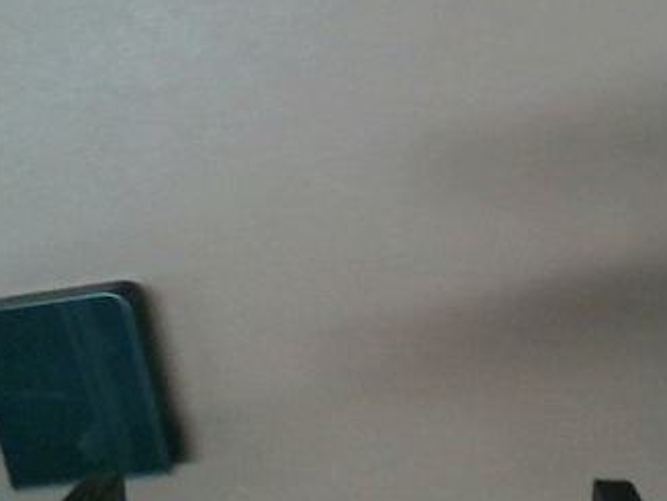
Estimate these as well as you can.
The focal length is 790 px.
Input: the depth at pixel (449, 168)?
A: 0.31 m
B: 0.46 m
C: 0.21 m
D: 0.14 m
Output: A: 0.31 m
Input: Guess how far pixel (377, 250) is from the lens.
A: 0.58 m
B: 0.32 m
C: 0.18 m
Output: B: 0.32 m
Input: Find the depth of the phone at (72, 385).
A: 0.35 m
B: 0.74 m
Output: A: 0.35 m
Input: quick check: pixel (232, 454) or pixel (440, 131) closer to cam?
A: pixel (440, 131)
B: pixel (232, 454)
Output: A: pixel (440, 131)
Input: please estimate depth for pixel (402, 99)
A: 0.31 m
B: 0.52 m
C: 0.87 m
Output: A: 0.31 m
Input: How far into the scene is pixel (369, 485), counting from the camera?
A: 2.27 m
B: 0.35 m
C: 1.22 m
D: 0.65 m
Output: B: 0.35 m
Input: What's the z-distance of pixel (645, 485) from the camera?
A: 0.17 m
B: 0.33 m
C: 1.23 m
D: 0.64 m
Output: B: 0.33 m
